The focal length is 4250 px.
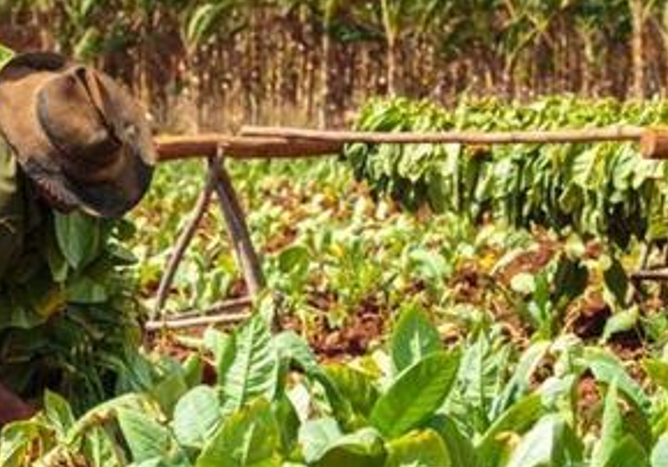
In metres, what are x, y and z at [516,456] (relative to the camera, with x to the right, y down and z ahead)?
(0.20, 0.25, 4.74)

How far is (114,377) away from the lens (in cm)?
863

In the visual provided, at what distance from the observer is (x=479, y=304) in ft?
56.9

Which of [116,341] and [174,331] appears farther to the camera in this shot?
[174,331]

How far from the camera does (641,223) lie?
16.2m

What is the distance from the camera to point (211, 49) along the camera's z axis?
59.7m

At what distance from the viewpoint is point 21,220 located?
8.04 metres

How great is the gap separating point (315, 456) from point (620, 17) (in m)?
51.0

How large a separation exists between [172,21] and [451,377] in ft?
177

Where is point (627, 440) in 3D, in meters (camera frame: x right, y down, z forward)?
(0.38, 0.27, 5.58)

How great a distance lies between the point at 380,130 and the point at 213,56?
41428mm

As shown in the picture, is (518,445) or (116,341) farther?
(116,341)

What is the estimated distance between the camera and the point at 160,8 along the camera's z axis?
59.0 metres

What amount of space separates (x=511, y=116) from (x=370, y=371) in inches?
372

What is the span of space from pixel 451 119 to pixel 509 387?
1108 cm

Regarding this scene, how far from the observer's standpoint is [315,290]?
59.6 feet

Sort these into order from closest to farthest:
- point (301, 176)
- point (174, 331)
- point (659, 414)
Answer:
point (659, 414) < point (174, 331) < point (301, 176)

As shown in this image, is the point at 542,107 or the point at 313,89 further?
the point at 313,89

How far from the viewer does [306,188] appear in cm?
3021

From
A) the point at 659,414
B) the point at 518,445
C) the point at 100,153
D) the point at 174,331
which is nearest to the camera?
the point at 518,445

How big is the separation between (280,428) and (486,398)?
0.70 metres

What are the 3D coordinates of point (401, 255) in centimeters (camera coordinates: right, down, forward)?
(31, 10, 1966)

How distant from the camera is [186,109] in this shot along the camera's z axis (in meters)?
60.0
